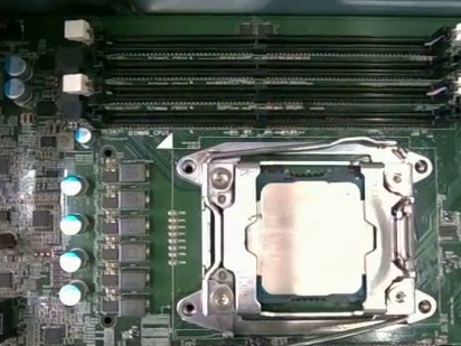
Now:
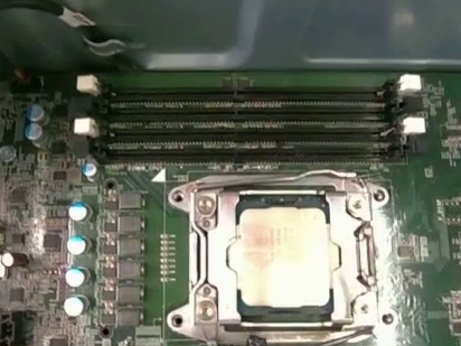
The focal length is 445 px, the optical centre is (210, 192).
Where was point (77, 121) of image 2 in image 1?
[67, 77]
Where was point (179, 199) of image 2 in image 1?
[189, 170]
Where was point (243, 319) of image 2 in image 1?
[263, 308]
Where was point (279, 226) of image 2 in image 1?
[305, 203]
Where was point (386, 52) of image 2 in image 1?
out of view
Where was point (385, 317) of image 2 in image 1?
[422, 305]
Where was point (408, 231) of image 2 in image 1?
[453, 207]
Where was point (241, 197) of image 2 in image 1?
[262, 169]
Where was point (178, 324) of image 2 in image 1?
[189, 312]
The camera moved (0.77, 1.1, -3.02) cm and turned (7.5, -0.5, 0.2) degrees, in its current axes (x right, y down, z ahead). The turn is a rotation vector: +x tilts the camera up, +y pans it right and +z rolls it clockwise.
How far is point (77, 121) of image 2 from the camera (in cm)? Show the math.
In image 1: (67, 77)
Lens distortion: small
Without the rotation = (67, 77) rotated by (-7.5, 0.5, -0.2) degrees = (74, 138)
Shift in y = 138 - 121 = 17 px
Pixels from centre = 138 - 192 = -54 px
Depth = (focal length · move down - pixels from centre · move ahead) / shift = (445 · 1.1 - (-54) · (-3.02)) / 17 = (489.5 - 163.08) / 17 = 326.42 / 17 = 19.2 cm
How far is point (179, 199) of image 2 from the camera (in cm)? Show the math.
In image 1: (189, 170)
Lens distortion: small
Without the rotation = (189, 170) rotated by (-7.5, 0.5, -0.2) degrees = (193, 228)
Shift in y = 228 - 199 = 29 px
Pixels from centre = 228 - 192 = 36 px
Depth = (focal length · move down - pixels from centre · move ahead) / shift = (445 · 1.1 - 36 · (-3.02)) / 29 = (489.5 - (-108.72)) / 29 = 598.22 / 29 = 20.6 cm
